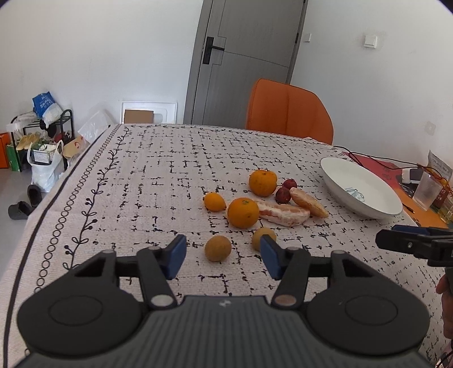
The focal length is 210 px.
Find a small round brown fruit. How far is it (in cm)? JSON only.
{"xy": [217, 248], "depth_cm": 20.2}
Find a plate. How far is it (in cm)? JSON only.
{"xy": [353, 184], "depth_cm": 41.3}
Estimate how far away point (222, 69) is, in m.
1.516
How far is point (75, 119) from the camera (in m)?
1.415
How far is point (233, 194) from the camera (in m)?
0.313
